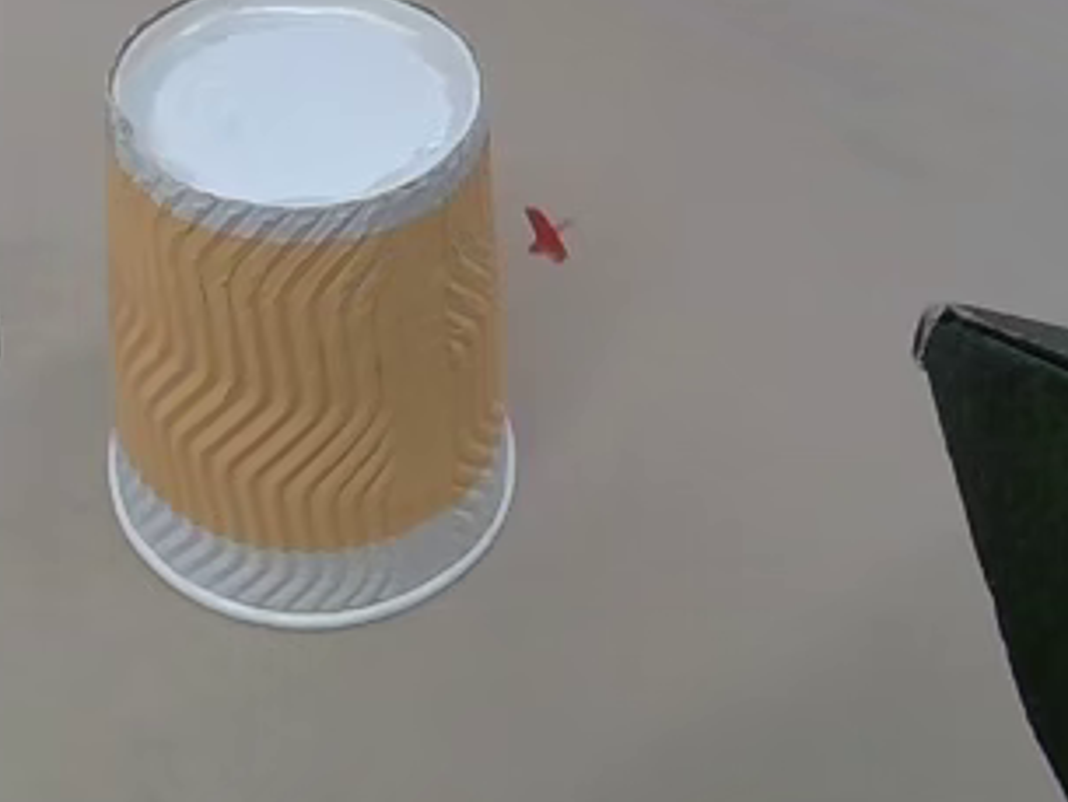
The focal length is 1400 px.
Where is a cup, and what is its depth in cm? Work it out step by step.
Pixel: (313, 460)
Opposite edges: (110, 301), (498, 301)
Size in pixels = 498 - 110 = 388 px
Physical size: about 5.6 cm
Distance from the camera = focal length * physical size / size in pixels = 1400 * 5.6 / 388 = 20.2 cm
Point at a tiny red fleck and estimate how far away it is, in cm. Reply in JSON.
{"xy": [544, 225], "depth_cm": 28.1}
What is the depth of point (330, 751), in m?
0.206
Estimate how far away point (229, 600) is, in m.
0.222
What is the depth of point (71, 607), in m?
0.223
